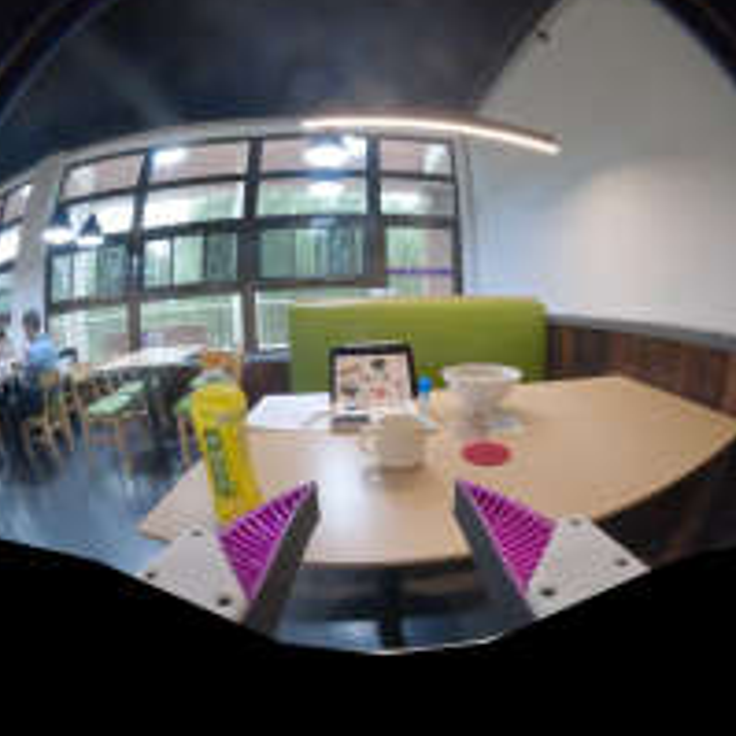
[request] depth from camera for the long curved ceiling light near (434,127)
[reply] The long curved ceiling light near (434,127) sits about 1078mm away.
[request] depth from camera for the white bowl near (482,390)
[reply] The white bowl near (482,390) sits about 711mm away.
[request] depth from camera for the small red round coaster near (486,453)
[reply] The small red round coaster near (486,453) sits about 547mm away.
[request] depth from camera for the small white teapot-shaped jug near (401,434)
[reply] The small white teapot-shaped jug near (401,434) sits about 493mm away.
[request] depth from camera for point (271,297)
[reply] Point (271,297) sits about 3141mm away.
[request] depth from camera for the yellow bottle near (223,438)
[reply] The yellow bottle near (223,438) sits about 345mm away.
